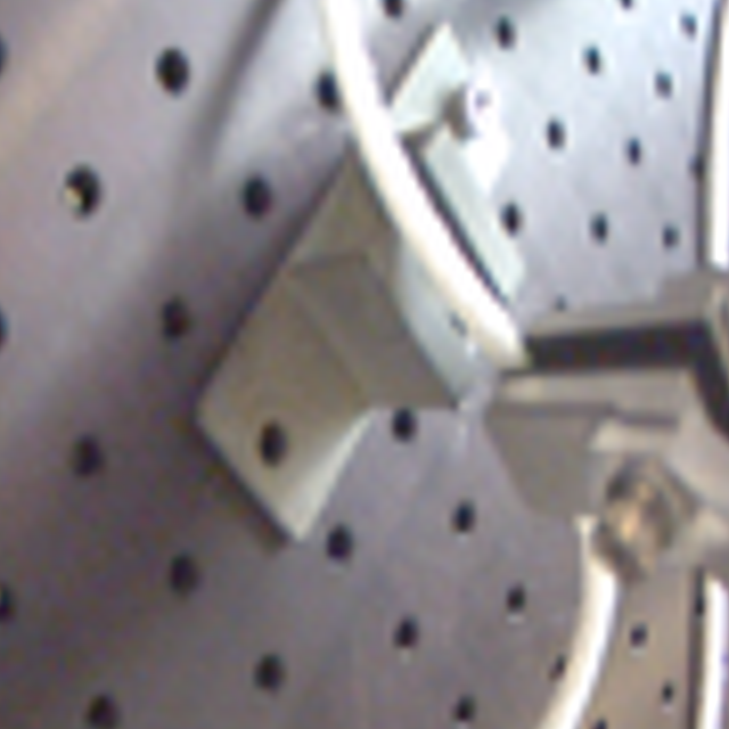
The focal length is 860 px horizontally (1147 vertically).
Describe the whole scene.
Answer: A pale angled bracket sits against a grey surface dotted with rows of dark holes. A white, curved cable-like strand passes in front of it, and a mechanical part with a round, bolt-like piece is on the right. The picture is blurry and low in detail.
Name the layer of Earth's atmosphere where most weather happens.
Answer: Most weather happens in the troposphere.
How long would a straight line from the grey bracket at (315, 380) to the surface at (249, 577) be? Answer in a sentence.
Answer: Measured in 3D, the distance from the grey bracket at (315, 380) to the surface at (249, 577) is 31 mm.
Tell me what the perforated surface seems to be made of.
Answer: It seems to be made of metal.
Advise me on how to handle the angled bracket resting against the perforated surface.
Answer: Grip it firmly by its flat faces and watch out for its edges and corners.
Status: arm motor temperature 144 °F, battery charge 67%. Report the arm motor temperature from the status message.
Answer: The arm motor temperature is 144 °F.
